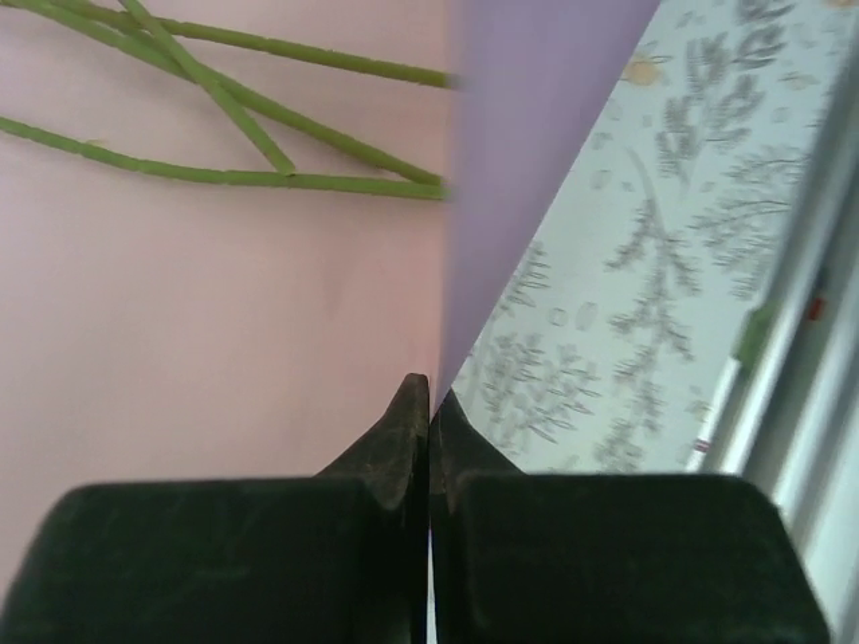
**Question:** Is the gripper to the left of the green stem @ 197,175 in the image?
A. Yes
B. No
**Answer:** B

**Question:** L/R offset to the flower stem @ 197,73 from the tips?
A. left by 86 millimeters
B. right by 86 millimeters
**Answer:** A

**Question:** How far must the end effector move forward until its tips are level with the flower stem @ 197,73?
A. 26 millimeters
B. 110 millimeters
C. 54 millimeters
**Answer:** B

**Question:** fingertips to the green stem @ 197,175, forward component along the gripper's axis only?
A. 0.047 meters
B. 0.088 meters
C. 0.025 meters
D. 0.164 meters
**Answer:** B

